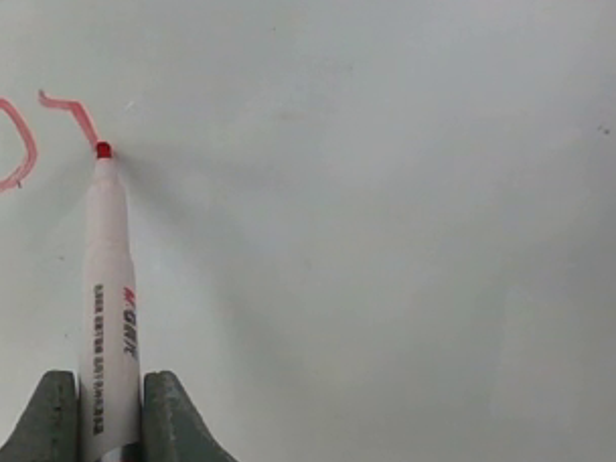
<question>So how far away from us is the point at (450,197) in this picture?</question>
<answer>I'd estimate 7.3 inches.</answer>
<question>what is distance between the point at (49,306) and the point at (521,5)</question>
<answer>They're about 4.8 inches apart.</answer>
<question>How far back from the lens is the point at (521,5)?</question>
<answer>Roughly 6.4 inches.</answer>
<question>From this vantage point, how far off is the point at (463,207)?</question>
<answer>It's roughly 7.4 inches from the lens.</answer>
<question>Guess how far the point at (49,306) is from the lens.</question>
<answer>8.2 inches or so.</answer>
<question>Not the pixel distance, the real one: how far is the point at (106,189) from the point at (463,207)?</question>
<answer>Just about 2.8 inches.</answer>
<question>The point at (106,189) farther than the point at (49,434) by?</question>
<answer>About 2.5 inches further away.</answer>
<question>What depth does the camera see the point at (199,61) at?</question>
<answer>It's roughly 6.7 inches from the lens.</answer>
